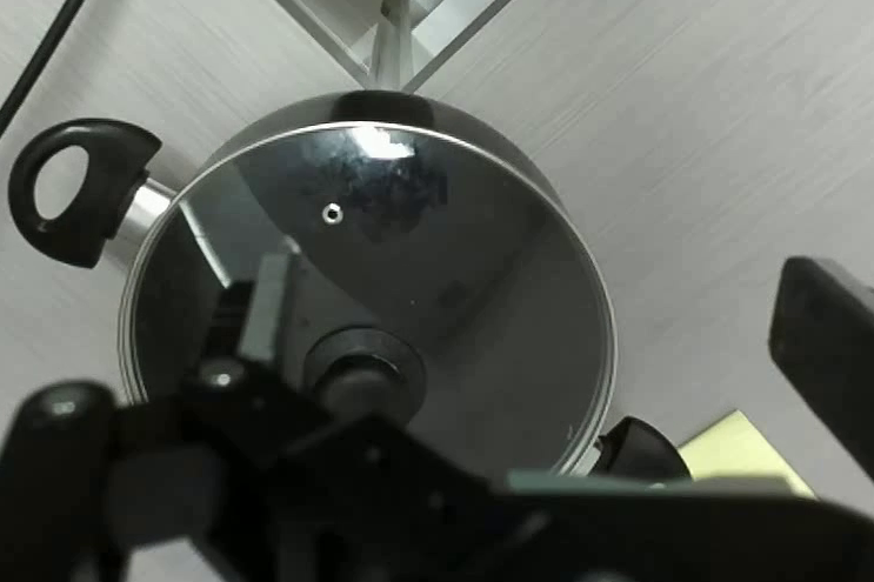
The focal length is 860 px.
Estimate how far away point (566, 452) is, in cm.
43.7
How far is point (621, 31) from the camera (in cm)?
48.2
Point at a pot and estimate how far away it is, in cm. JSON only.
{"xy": [368, 205], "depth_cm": 39.1}
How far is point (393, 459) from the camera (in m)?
0.093
